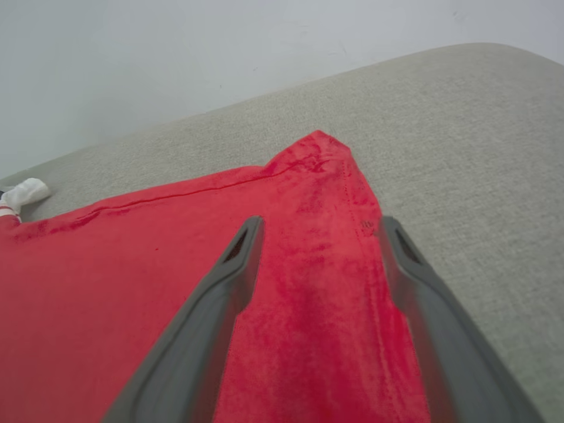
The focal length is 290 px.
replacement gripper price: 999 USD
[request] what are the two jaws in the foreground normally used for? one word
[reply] Gripping
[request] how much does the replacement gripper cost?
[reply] The replacement gripper costs 999 USD.
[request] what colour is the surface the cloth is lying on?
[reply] The surface is grey.
[request] Can you measure pixel 56,165 to the spot at 352,193? A rough figure will do. Say it as you would aloud.
[reply] thirty-eight centimetres
[request] what is distance of pixel 279,399 to the camera
A rough figure will do. Say it as you would aloud.
[reply] eleven centimetres
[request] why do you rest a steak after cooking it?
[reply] To keep it juicy
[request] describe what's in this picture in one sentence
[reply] Two dark gripper fingers are in front of a red piece of fabric spread on a grey surface, with a pale wall behind and a small white object at the left edge.
